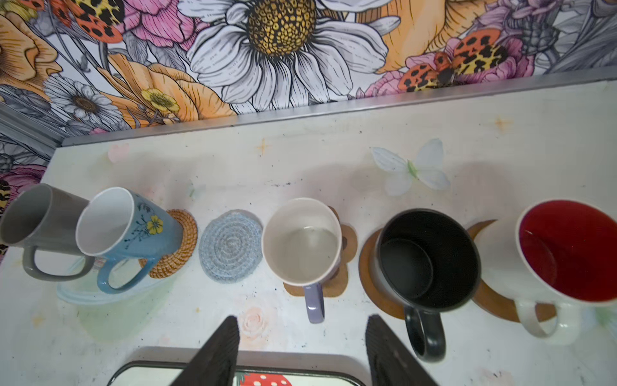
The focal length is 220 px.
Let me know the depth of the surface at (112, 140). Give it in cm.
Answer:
About 49.8 centimeters.
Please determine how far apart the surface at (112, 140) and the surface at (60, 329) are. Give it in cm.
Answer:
About 36.2 centimeters.
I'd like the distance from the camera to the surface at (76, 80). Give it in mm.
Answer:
About 401 millimeters.
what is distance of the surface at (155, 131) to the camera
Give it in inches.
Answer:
About 19.0 inches.
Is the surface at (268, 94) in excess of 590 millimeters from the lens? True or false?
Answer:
False.
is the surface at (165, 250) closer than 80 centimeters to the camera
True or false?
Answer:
True.
